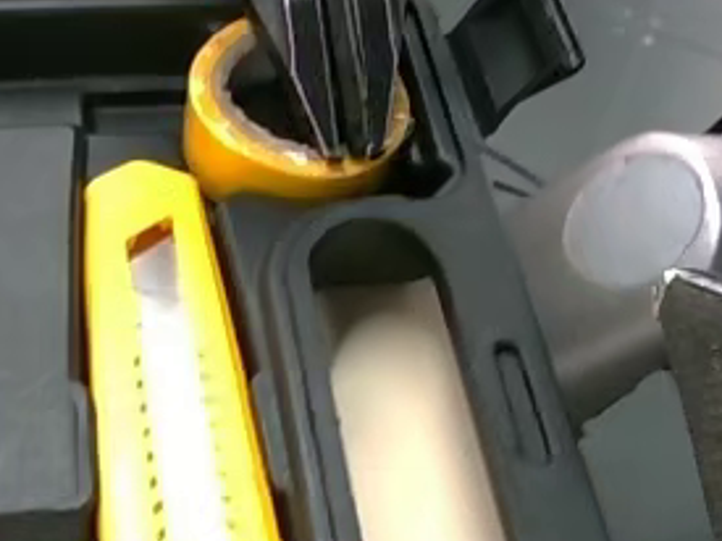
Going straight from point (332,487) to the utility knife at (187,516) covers 2.7 cm.
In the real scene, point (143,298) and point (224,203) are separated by 2.9 cm, point to point.
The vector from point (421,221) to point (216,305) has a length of 4.8 cm.
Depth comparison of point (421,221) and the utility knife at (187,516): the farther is point (421,221).
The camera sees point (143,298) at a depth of 21.0 cm.
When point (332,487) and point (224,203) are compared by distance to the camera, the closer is point (332,487).
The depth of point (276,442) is 19.5 cm.
